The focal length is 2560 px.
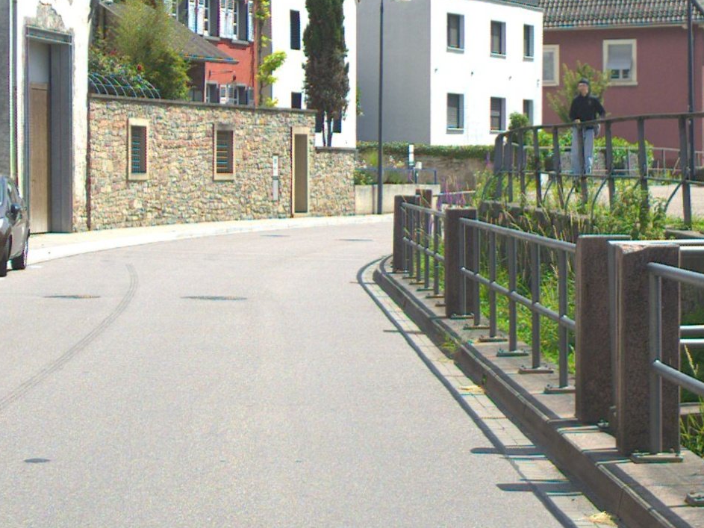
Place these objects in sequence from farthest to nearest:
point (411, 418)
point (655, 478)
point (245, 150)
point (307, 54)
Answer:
point (307, 54), point (245, 150), point (411, 418), point (655, 478)

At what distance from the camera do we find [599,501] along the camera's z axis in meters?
13.1

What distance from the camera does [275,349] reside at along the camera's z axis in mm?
23102

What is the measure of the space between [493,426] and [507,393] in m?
2.28

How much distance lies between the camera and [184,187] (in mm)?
60060

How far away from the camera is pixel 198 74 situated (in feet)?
201

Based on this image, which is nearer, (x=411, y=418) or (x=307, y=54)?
(x=411, y=418)

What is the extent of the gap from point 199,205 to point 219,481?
47586 mm

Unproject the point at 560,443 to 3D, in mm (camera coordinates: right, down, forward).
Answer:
(1258, 1075, 15555)

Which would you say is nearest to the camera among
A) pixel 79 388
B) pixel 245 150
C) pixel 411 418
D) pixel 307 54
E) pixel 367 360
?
pixel 411 418

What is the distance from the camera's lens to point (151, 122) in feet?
190

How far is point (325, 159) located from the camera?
228ft

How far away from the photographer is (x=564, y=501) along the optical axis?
42.8 feet

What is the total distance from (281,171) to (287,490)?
5306 cm

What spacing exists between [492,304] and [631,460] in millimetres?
12380

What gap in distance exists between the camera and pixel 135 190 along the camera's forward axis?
56.8m

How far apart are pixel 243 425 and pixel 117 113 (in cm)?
3985

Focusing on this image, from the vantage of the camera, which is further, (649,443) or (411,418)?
(411,418)

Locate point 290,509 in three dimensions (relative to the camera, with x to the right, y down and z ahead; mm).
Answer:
(-300, 1188, 12457)

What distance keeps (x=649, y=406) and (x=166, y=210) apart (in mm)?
45973

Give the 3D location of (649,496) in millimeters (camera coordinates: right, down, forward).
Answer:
(1404, 1093, 12200)

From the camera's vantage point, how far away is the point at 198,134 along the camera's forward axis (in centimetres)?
6090
